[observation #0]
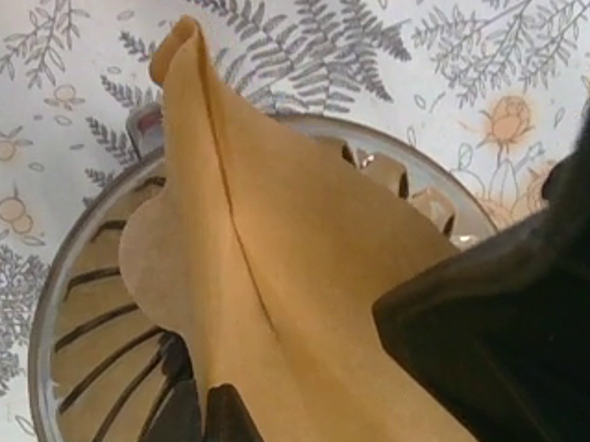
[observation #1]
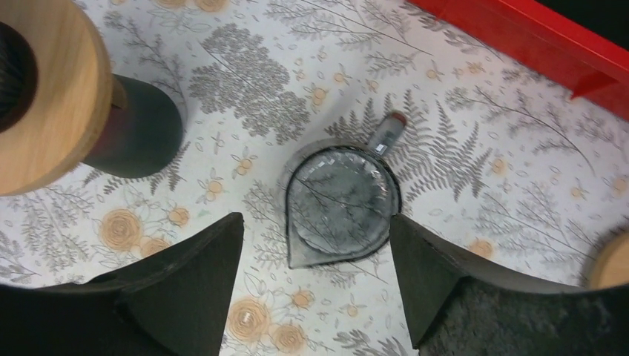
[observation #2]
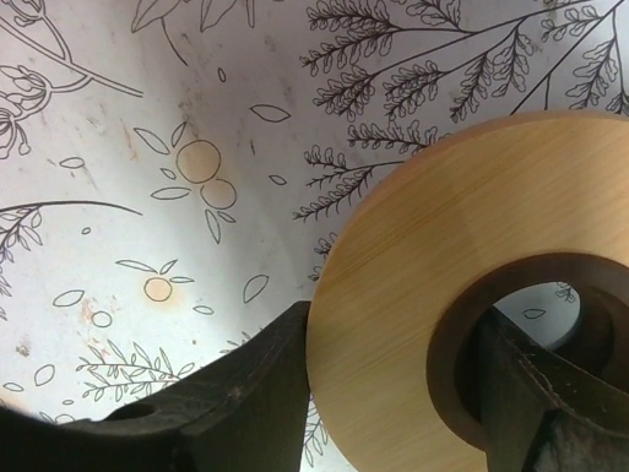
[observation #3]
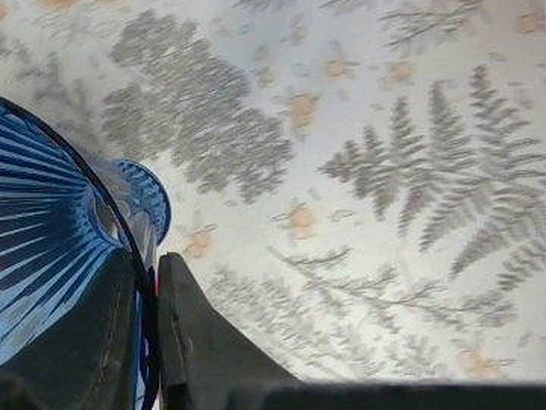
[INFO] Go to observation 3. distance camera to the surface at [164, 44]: 37.4 cm
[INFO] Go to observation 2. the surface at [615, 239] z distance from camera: 10.9 cm
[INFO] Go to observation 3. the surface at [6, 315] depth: 17.0 cm
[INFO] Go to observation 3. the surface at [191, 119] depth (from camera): 37.4 cm
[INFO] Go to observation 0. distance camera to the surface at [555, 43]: 35.6 cm
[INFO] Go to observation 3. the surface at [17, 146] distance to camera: 15.8 cm
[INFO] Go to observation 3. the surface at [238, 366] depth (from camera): 8.2 cm
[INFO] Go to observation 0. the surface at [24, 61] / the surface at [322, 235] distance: 21.5 cm
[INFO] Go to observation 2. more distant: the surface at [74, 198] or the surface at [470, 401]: the surface at [74, 198]
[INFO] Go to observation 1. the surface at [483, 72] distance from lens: 30.5 cm
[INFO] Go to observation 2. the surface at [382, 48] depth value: 12.9 cm
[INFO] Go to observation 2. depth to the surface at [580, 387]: 7.9 cm
